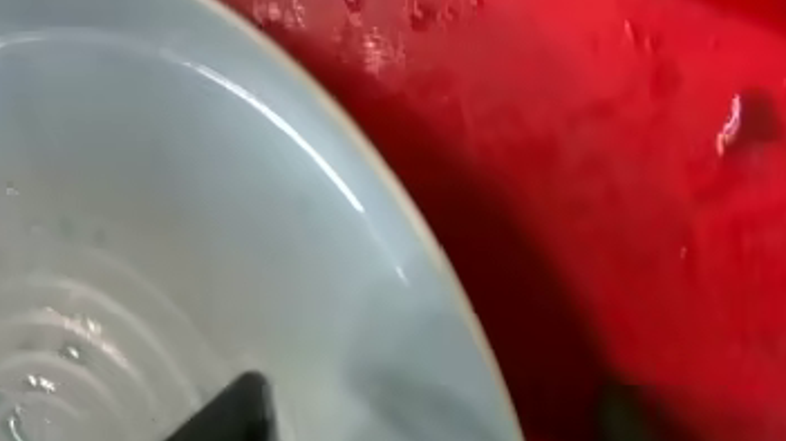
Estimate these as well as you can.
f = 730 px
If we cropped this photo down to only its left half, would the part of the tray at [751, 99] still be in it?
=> no
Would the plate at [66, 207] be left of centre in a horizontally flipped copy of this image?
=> no
